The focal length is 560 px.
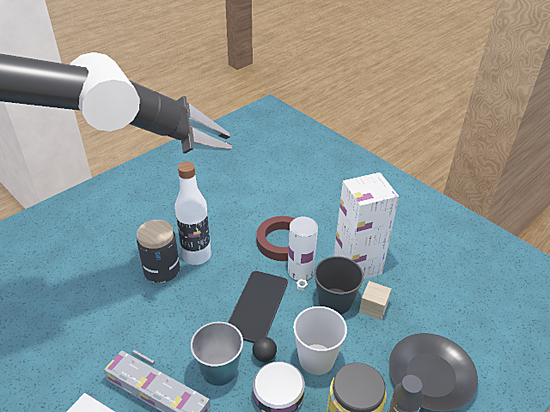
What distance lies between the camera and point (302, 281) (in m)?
1.109

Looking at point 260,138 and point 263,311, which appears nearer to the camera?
point 263,311

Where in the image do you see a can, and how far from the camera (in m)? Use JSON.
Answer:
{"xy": [302, 248], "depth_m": 1.054}

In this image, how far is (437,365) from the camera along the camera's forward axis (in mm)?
977

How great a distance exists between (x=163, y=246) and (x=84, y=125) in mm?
1772

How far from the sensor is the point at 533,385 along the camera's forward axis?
953 millimetres

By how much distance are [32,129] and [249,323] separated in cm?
114.4

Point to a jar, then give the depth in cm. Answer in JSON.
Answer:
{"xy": [357, 390], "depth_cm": 83.6}

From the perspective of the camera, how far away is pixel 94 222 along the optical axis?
123.9 centimetres

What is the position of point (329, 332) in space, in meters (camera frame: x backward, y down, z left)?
(-0.980, 0.222, -0.096)

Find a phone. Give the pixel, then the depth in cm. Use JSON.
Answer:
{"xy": [258, 305], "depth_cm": 106.7}

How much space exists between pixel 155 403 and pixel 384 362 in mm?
393

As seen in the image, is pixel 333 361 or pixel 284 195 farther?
pixel 284 195

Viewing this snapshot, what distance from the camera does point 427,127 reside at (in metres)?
2.671

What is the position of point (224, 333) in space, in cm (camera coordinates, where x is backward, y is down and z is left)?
(-95.9, 21.7, 8.5)

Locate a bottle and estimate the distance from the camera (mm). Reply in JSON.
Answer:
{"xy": [192, 217], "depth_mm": 1063}

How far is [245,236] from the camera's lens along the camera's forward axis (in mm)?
1213

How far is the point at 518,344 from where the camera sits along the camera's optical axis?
3.329 feet

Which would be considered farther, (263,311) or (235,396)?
(263,311)

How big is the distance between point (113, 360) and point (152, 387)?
8.7cm

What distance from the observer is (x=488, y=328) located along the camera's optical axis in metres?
1.041
